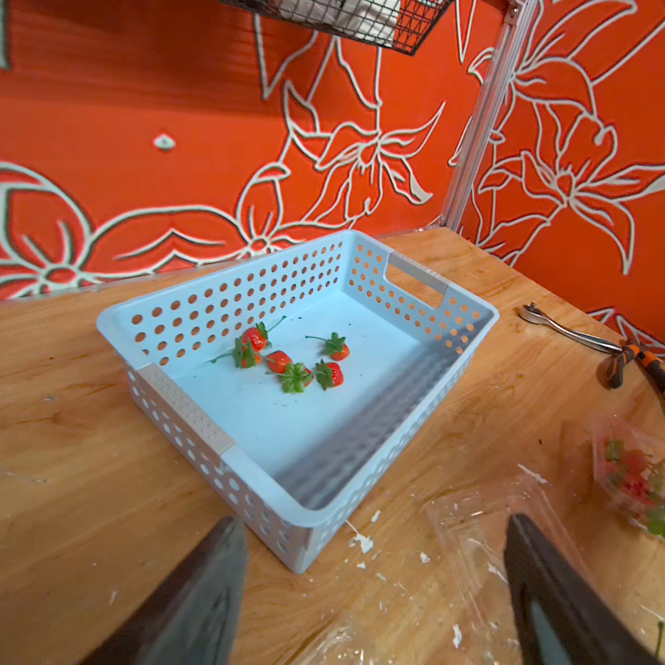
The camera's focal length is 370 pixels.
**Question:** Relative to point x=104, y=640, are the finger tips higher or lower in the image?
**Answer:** higher

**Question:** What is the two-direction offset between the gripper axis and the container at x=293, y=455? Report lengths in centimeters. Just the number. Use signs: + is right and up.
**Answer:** -6.5, -13.6

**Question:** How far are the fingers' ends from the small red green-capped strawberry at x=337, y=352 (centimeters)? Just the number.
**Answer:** 29.1

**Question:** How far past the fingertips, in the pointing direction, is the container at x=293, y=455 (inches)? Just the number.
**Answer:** 6.2

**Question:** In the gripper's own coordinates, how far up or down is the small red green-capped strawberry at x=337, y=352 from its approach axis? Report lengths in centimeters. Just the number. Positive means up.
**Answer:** -11.1

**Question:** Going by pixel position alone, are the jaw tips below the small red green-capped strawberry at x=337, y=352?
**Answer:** yes

